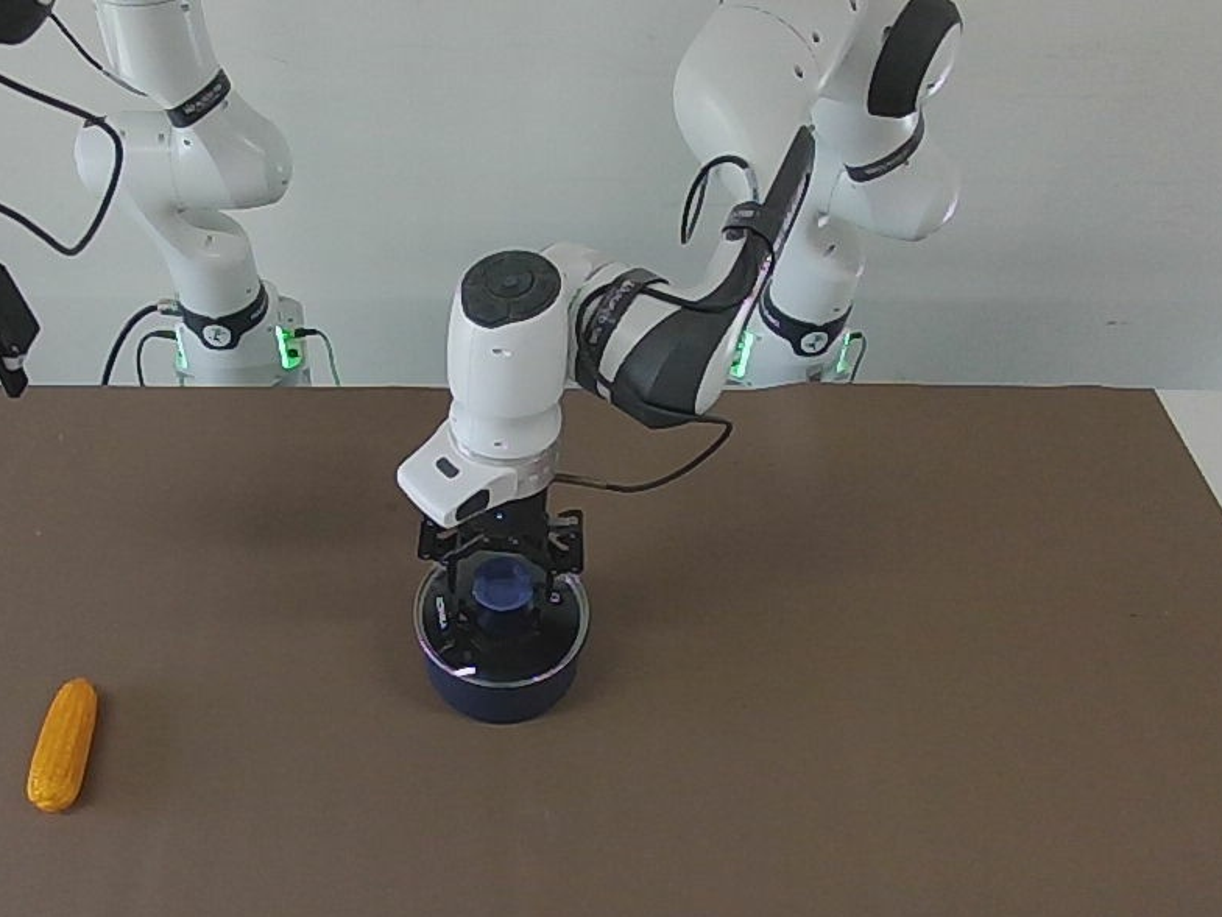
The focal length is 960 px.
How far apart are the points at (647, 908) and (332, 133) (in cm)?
135.2
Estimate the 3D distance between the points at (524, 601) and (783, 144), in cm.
43.8
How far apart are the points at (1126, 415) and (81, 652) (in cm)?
129.4
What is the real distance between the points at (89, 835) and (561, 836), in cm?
43.9
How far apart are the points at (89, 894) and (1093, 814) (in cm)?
93.9
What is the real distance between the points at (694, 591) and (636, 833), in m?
0.29
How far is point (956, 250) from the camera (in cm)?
184.4
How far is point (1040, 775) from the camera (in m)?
0.94
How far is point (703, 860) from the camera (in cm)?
88.3
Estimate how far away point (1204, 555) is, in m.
1.10
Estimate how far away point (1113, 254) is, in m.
1.85
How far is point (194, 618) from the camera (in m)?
1.03
